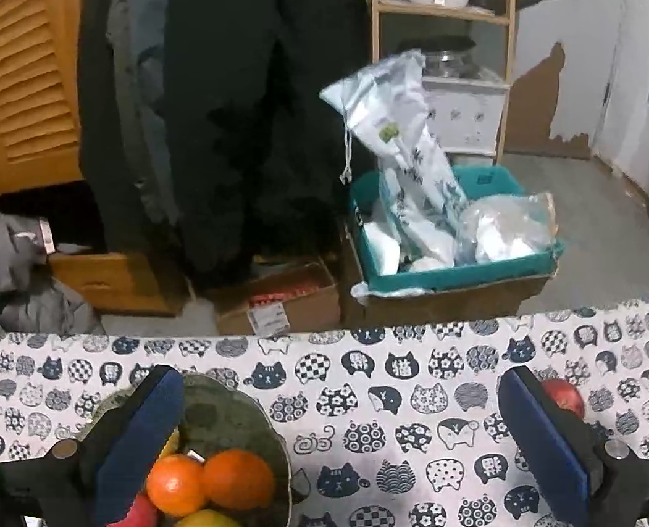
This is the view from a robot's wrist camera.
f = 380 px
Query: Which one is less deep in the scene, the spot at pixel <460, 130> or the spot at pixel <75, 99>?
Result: The spot at pixel <75, 99>
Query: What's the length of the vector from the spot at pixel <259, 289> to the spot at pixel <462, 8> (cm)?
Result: 74.8 centimeters
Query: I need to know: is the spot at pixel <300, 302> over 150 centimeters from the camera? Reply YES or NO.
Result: NO
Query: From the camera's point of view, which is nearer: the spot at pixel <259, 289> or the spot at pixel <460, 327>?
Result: The spot at pixel <460, 327>
